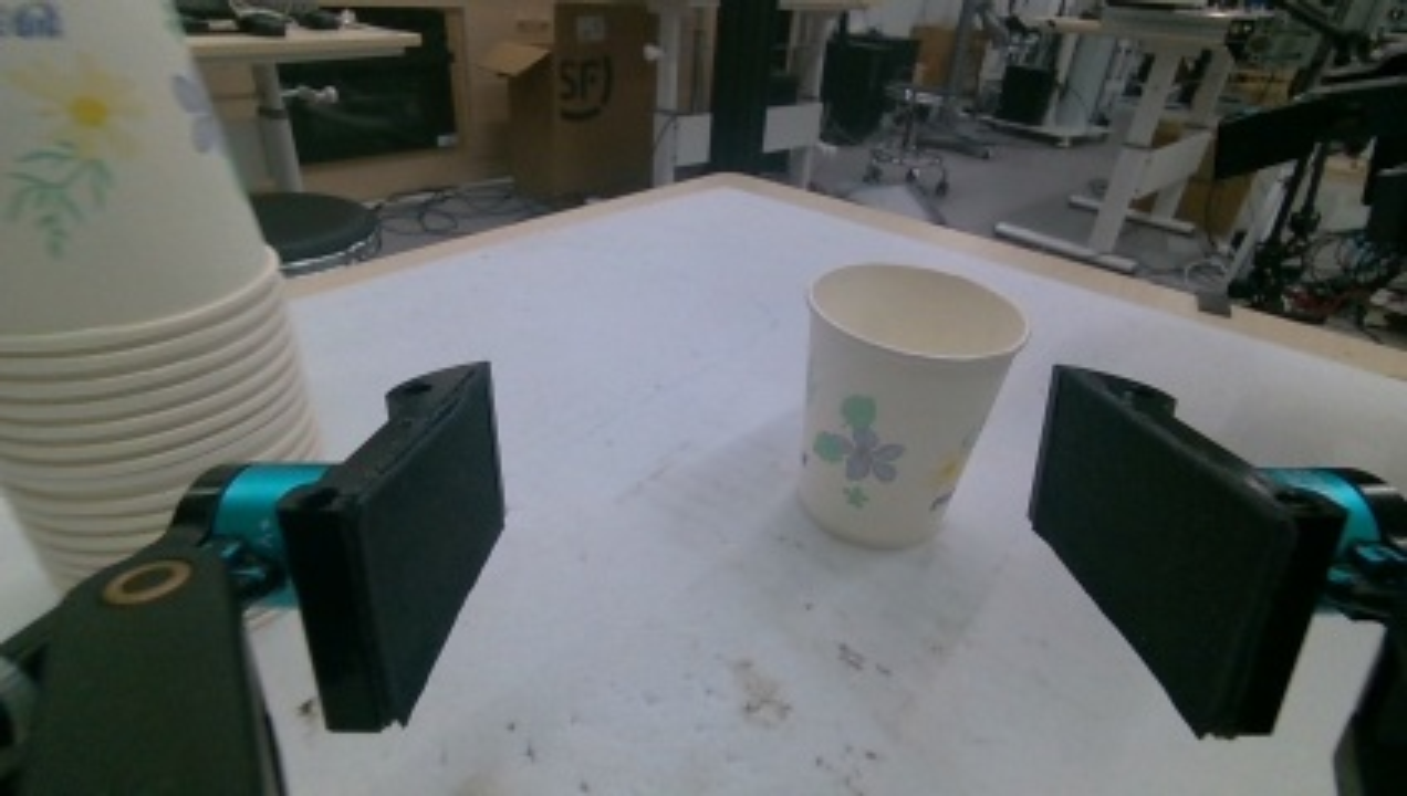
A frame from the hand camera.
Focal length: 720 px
Prompt: Suppose the lens is sharp at the distance of the white paper cup @ column 917, row 333. Is the topmost cup @ column 131, row 230 blurry from being in front of the focus or behind the focus?
Response: in front of the focus

Prompt: Does nudging the topmost cup @ column 131, row 230 toward the left edge of the picture mean closing in on the white paper cup @ column 917, row 333 sideways?
Response: no

Prompt: If both were the same real size, which would look smaller in the photo: the white paper cup @ column 917, row 333 or the topmost cup @ column 131, row 230?
Response: the white paper cup

Prompt: Which side of the image has the white paper cup @ column 917, row 333 in it, right or left?
Response: right

